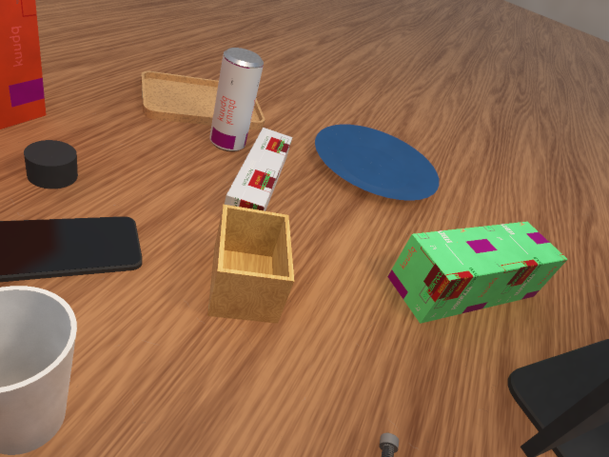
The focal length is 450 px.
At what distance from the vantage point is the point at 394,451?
0.370 meters

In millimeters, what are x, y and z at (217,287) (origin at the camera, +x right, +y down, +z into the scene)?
(-78, 52, 401)

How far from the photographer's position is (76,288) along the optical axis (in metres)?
0.409

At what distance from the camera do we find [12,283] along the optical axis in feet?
1.299

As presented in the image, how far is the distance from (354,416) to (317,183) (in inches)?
13.75

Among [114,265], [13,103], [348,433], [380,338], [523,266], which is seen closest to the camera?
[348,433]

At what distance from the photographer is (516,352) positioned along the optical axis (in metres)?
0.505

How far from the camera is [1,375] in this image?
1.024ft

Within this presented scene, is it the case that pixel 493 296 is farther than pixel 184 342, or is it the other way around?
pixel 493 296

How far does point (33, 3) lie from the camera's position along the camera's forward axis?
0.504 metres

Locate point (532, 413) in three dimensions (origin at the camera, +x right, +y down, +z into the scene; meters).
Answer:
(0.221, 0.179, 0.435)

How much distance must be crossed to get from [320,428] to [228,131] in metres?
0.410

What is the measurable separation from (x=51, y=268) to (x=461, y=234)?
16.90 inches

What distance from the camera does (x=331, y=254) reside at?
54.3 centimetres

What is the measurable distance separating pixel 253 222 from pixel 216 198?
4.41 inches

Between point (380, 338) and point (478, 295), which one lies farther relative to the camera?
point (478, 295)

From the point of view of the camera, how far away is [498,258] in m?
0.506
